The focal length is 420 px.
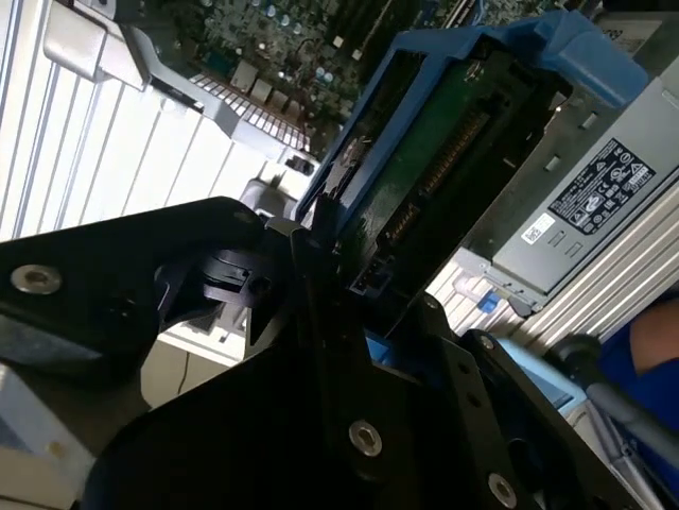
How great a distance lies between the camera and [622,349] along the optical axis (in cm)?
83.8

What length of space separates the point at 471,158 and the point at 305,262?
1.85 inches

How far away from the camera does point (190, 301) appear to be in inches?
3.74

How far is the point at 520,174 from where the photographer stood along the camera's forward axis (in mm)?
356

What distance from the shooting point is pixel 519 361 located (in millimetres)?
587

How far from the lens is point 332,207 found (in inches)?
5.52

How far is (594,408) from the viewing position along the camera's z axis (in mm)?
912

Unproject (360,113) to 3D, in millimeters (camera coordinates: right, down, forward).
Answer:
(8, -60, 173)

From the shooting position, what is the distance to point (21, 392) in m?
0.059

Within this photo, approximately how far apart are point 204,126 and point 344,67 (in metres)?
0.162

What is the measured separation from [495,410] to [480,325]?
0.523m

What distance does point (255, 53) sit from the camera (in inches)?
15.18

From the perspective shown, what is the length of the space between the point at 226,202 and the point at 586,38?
8.6 centimetres

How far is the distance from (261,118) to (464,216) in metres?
0.254

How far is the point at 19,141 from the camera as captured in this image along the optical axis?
1.460 ft

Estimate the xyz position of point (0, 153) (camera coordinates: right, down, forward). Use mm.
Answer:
(-369, -114, 451)

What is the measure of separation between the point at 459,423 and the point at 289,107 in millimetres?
374

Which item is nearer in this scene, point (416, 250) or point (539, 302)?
point (416, 250)

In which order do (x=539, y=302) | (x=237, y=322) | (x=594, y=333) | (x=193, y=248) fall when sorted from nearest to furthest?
(x=193, y=248)
(x=539, y=302)
(x=237, y=322)
(x=594, y=333)

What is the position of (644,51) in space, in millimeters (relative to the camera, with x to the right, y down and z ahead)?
(218, -148, 298)

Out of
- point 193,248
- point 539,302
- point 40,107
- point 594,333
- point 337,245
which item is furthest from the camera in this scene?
point 594,333

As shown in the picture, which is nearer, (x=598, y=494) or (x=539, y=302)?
(x=598, y=494)

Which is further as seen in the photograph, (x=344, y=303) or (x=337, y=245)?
(x=337, y=245)
